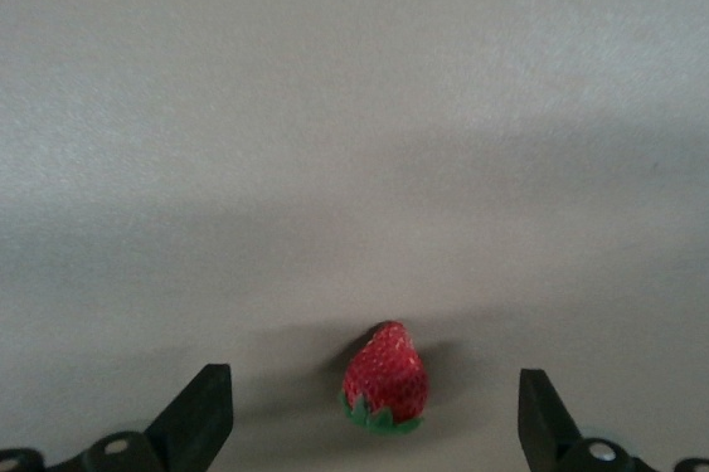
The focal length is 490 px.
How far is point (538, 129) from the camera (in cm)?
18.0
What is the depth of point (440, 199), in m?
0.180
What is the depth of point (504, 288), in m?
0.186
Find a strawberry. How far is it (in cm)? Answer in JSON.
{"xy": [384, 389], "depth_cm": 16.3}
